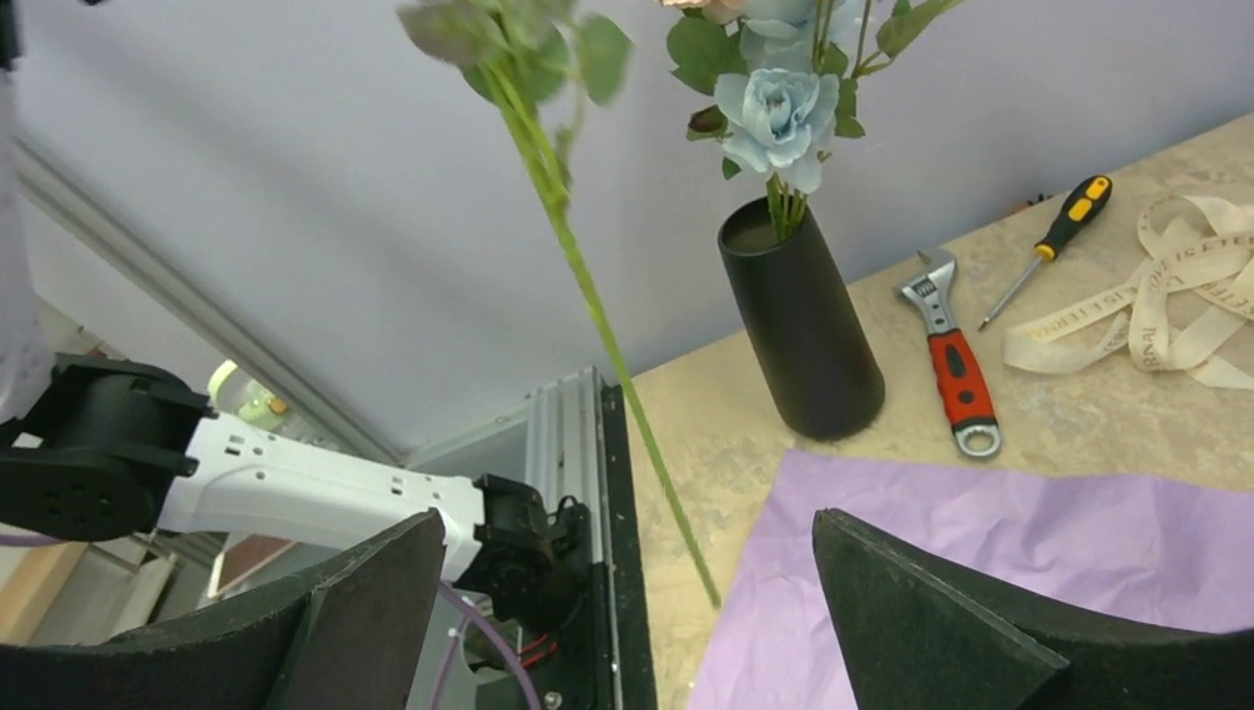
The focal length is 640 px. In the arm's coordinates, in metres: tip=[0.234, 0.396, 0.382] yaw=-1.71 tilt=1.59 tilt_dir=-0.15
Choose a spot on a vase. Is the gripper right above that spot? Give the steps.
Vase: pixel (812, 348)
Going straight down, the gripper lands: below the picture
Error right in the picture ≈ 0.046 m
Error up in the picture ≈ 0.296 m
Picture right, in the arm's axes = (cos(yaw), sin(yaw)) = (cos(-1.71), sin(-1.71)) = (-0.139, -0.990)
Picture up, in the arm's axes = (-sin(yaw), cos(yaw)) = (0.990, -0.139)
Move = error right * picture right + error up * picture up = 0.046 * (-0.139, -0.990) + 0.296 * (0.990, -0.139) = (0.287, -0.087) m
Goal = tip + move = (0.234, 0.396) + (0.287, -0.087) = (0.521, 0.309) m
Distance to move = sqrt(0.287^2 + (-0.087)^2) = 0.300 m
Lined up (within 0.02 m)? 0.300 >= 0.02, so no
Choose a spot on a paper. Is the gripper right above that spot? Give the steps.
Paper: pixel (1130, 546)
Going straight down, the gripper lands: below the picture
Error right in the picture ≈ 0.191 m
Error up in the picture ≈ 0.136 m
Picture right, in the arm's axes = (cos(yaw), sin(yaw)) = (cos(-1.71), sin(-1.71)) = (-0.139, -0.990)
Picture up, in the arm's axes = (-sin(yaw), cos(yaw)) = (0.990, -0.139)
Move = error right * picture right + error up * picture up = 0.191 * (-0.139, -0.990) + 0.136 * (0.990, -0.139) = (0.108, -0.208) m
Goal = tip + move = (0.234, 0.396) + (0.108, -0.208) = (0.342, 0.188) m
Distance to move = sqrt(0.108^2 + (-0.208)^2) = 0.234 m
Lined up (within 0.02 m)? 0.234 >= 0.02, so no
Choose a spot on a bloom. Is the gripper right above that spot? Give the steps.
Bloom: pixel (777, 102)
Going straight down, the gripper lands: below the picture
Error right in the picture ≈ 0.075 m
Error up in the picture ≈ 0.278 m
Picture right, in the arm's axes = (cos(yaw), sin(yaw)) = (cos(-1.71), sin(-1.71)) = (-0.139, -0.990)
Picture up, in the arm's axes = (-sin(yaw), cos(yaw)) = (0.990, -0.139)
Move = error right * picture right + error up * picture up = 0.075 * (-0.139, -0.990) + 0.278 * (0.990, -0.139) = (0.265, -0.113) m
Goal = tip + move = (0.234, 0.396) + (0.265, -0.113) = (0.499, 0.283) m
Distance to move = sqrt(0.265^2 + (-0.113)^2) = 0.288 m
Lined up (within 0.02 m)? 0.288 >= 0.02, so no
